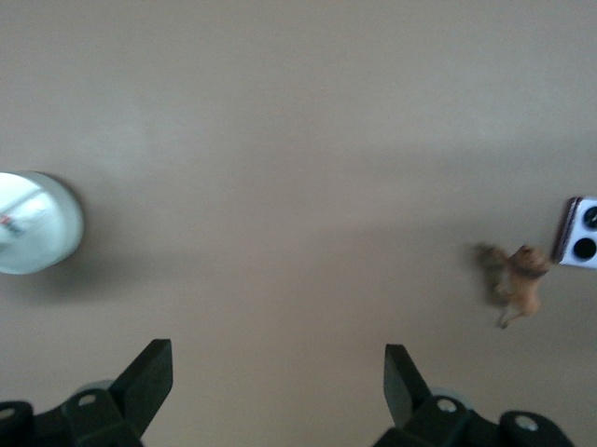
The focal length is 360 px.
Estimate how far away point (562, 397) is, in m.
0.501
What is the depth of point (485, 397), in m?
0.499
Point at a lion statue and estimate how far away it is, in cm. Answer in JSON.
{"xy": [518, 279], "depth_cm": 41.5}
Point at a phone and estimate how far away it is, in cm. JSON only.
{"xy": [580, 233], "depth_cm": 43.5}
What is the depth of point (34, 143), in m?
0.417
